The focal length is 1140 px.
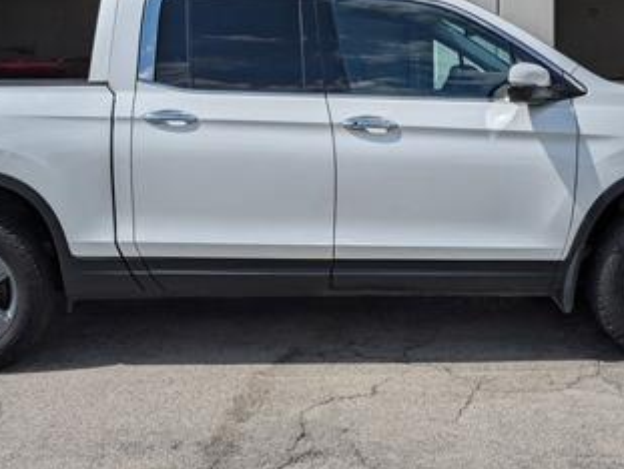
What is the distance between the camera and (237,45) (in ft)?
18.5

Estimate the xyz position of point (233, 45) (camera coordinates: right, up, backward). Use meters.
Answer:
(-0.39, 0.95, -5.64)

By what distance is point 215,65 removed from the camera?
5.61m

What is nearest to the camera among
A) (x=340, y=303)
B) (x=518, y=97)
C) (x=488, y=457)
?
(x=488, y=457)

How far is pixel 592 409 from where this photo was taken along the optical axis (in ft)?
16.9

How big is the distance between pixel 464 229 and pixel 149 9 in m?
1.91

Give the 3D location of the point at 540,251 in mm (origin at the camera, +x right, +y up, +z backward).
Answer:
(1111, -80, -5607)

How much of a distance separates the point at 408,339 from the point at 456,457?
1.70 m

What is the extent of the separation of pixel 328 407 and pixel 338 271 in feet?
2.40

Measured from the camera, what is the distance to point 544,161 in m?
5.54

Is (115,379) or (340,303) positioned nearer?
(115,379)

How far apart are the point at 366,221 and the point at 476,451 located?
1.35 meters

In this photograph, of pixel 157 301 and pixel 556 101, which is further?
pixel 157 301

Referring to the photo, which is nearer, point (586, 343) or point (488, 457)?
point (488, 457)

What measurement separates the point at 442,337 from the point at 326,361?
773mm

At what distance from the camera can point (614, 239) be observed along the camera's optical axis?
5.65 meters

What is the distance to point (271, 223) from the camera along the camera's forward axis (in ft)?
18.2

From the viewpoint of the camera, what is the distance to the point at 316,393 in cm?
536

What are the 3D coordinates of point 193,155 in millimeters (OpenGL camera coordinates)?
(-571, 382, -5467)

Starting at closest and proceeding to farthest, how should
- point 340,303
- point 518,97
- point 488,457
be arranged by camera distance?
point 488,457 → point 518,97 → point 340,303

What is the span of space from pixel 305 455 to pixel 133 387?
1.21 metres

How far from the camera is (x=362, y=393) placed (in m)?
5.36

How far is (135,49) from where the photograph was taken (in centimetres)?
560
